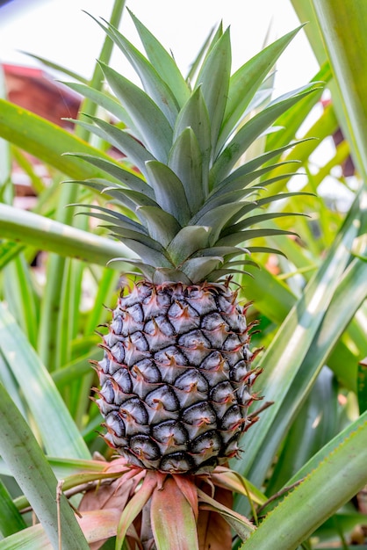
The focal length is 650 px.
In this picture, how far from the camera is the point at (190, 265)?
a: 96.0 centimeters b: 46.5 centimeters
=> b
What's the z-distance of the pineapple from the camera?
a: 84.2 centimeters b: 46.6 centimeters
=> b
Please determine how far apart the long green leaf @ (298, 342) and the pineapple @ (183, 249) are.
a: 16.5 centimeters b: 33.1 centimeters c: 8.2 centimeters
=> a
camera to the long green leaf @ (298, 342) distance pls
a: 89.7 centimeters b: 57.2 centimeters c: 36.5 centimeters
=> b
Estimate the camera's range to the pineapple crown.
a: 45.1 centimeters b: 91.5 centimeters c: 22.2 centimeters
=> a
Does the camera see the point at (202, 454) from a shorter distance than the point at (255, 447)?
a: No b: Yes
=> b
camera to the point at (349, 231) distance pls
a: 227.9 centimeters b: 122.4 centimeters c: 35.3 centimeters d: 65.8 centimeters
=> d
